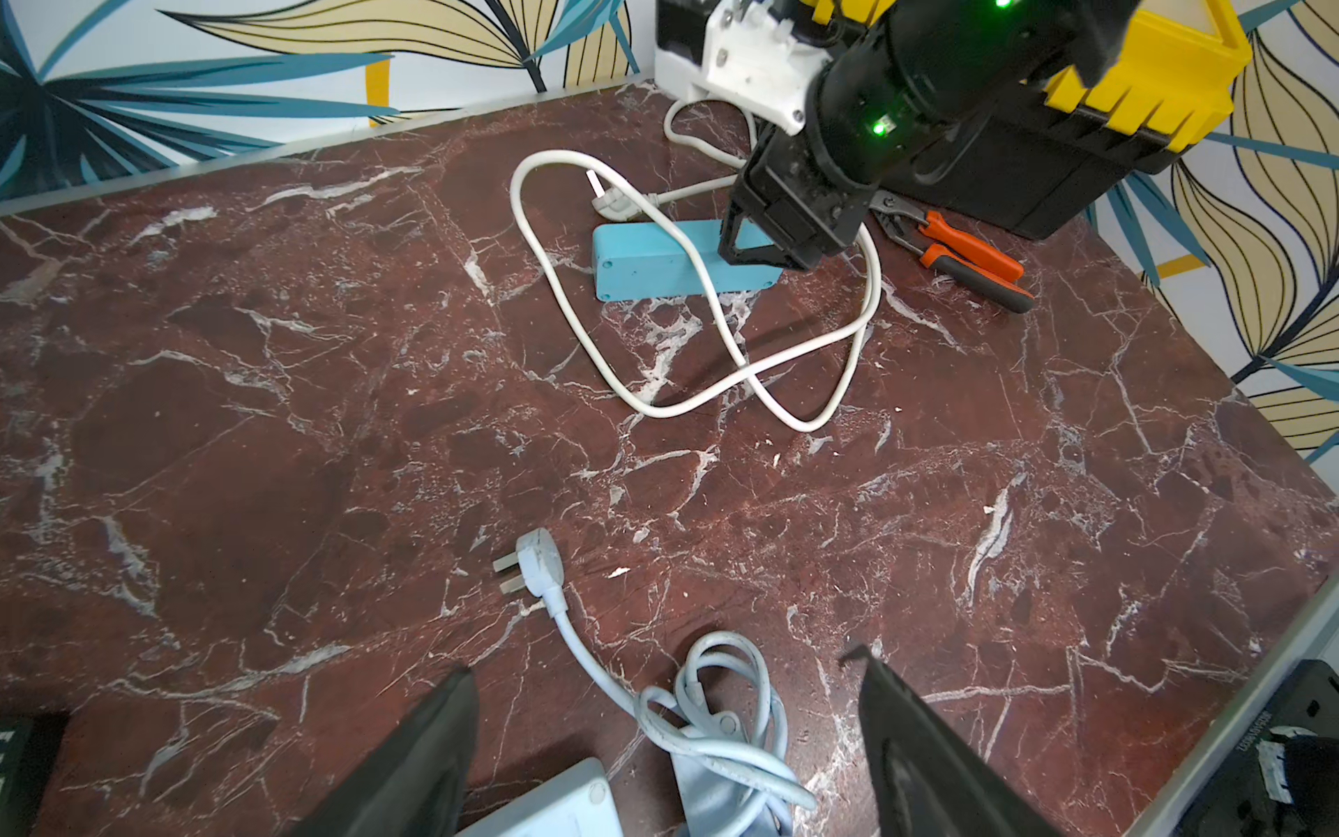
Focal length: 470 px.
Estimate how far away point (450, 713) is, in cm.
8.1
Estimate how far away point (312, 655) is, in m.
0.270
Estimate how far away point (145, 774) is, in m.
0.240
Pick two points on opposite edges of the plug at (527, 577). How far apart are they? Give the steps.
Actual size ≈ 4.4 cm
Edge pixels: (500, 587), (562, 566)
Apparent size = sqrt((562 - 500)^2 + (587 - 566)^2) = 65 px
